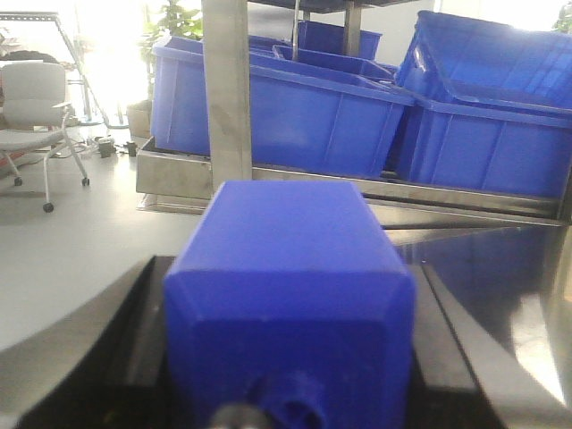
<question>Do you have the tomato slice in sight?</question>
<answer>No.</answer>
<question>Would you say the spot at (318, 153) sits under 40 centimetres away from the camera?</question>
<answer>No.</answer>
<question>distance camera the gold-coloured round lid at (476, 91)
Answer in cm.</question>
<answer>I can't answer that: there isn't a gold-coloured round lid in the photo.</answer>
<question>Give the pixel coordinates of the white office chair.</question>
<answer>(37, 97)</answer>
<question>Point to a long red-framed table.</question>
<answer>I can't see the long red-framed table here.</answer>
<question>Let me know the depth of the steel shelf post at (228, 88). Answer in cm.</question>
<answer>63.0 centimetres.</answer>
